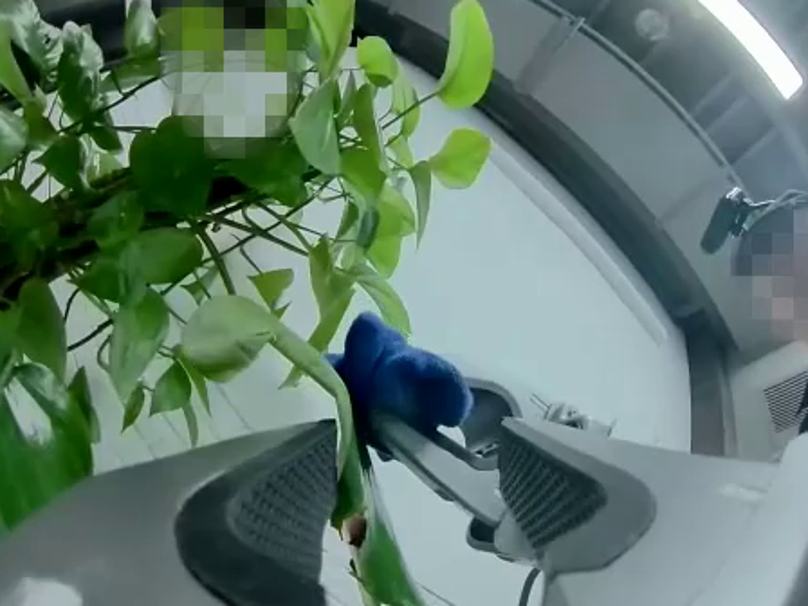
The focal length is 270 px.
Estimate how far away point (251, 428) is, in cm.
44.5
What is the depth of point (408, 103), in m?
0.366
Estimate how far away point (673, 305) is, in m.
1.820
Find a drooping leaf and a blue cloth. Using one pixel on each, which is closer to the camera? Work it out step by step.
Drooping leaf: pixel (455, 166), depth ≈ 41.3 cm
Blue cloth: pixel (392, 377), depth ≈ 13.5 cm
Compare the depths: 13.5 < 41.3
Answer: blue cloth
